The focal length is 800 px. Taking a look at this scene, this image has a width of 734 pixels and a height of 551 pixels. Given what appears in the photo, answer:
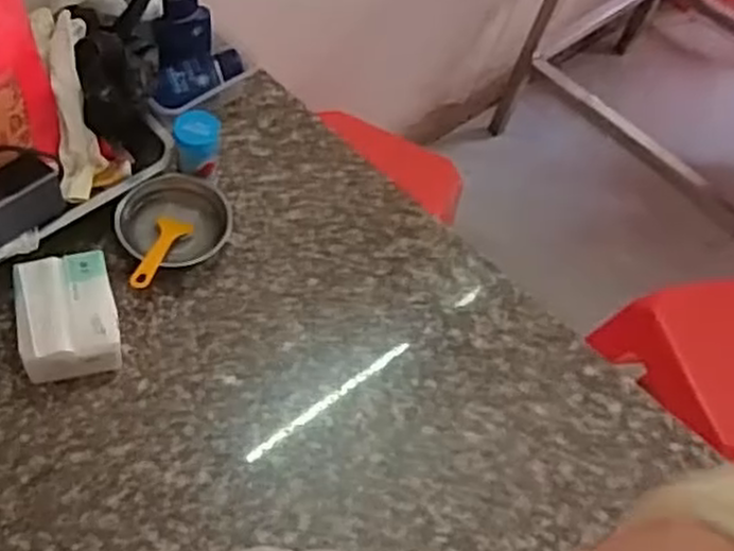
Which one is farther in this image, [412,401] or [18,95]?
[412,401]

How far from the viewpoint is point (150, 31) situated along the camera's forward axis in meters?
0.91

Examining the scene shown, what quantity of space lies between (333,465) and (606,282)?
1.35 m

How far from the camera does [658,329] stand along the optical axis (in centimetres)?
126.7

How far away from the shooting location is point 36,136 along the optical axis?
2.554ft

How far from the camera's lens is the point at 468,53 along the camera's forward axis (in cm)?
185.3

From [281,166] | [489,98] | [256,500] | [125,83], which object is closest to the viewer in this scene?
[256,500]

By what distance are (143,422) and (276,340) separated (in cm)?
15.7

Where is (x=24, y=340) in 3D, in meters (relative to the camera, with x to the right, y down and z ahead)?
(-0.317, 0.061, 0.693)

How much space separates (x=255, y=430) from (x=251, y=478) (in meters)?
0.04

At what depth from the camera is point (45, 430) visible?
699 mm

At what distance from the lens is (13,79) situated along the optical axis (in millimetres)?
702

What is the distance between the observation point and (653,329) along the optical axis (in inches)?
50.23

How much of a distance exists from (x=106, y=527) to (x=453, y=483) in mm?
318

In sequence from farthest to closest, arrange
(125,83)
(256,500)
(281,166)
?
(281,166)
(125,83)
(256,500)

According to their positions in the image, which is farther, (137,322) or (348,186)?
(348,186)

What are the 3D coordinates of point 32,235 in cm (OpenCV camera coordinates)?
(-33.7, -4.1, 75.7)

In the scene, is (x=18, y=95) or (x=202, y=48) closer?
(x=18, y=95)

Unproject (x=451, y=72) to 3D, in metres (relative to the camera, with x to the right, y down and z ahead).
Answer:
(0.163, -0.440, 1.872)

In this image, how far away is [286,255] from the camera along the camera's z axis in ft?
2.84

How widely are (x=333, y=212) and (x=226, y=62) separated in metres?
0.23

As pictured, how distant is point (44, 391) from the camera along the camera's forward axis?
0.72 meters

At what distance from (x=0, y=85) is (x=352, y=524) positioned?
20.16 inches
